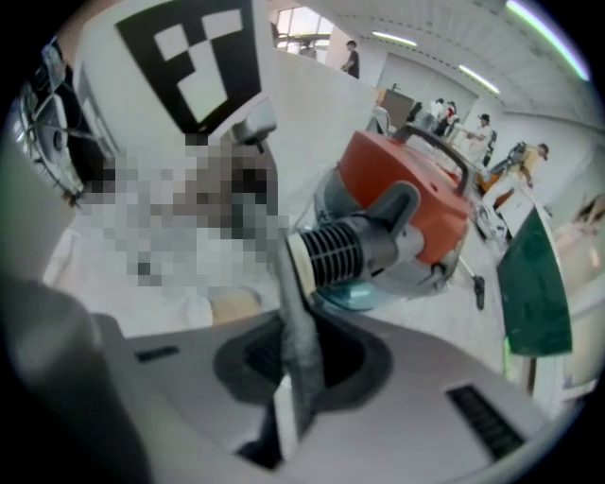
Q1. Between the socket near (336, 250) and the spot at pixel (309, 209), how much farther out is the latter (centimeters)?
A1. 56.5 centimeters

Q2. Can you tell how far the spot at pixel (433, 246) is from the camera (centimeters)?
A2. 12.6 centimeters

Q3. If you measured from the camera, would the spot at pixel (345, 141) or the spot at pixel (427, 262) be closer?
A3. the spot at pixel (427, 262)

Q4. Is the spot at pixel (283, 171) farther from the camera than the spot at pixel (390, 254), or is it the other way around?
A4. the spot at pixel (283, 171)

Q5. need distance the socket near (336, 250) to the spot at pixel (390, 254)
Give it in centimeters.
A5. 5.4 centimeters

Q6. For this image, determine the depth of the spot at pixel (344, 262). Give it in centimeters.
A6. 10.8 centimeters

